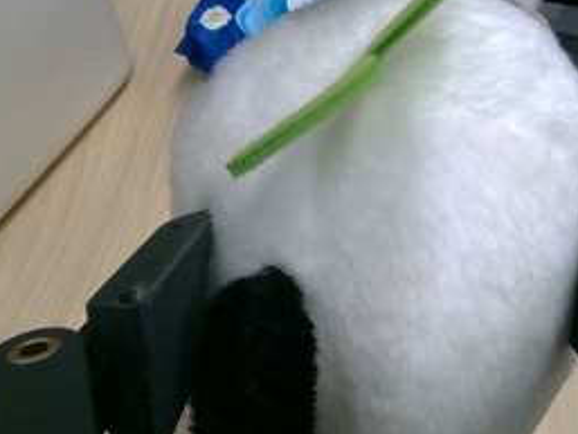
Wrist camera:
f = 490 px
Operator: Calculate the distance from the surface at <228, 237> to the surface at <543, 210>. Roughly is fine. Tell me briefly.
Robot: Around 0.05 m.
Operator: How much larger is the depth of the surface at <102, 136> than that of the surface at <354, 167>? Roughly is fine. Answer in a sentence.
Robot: The surface at <102, 136> is farther by 0.29 m.
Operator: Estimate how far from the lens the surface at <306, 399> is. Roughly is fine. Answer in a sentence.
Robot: That's 0.08 m.
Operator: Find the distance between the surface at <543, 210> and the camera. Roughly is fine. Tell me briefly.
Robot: About 0.08 m.
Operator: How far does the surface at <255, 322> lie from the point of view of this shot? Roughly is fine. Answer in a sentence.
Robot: That's 0.08 m.
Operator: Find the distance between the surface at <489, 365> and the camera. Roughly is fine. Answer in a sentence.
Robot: I'd say 0.07 m.
